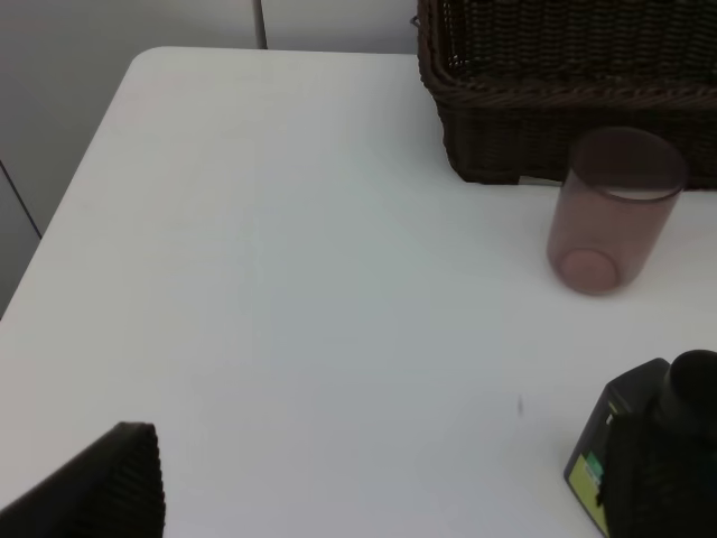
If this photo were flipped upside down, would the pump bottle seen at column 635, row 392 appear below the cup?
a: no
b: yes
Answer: a: no
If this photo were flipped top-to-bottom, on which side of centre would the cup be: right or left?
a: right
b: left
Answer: a: right
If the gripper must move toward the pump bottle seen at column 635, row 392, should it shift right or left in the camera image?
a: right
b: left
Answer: a: right
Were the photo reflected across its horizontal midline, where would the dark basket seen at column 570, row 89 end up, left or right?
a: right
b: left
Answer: a: right
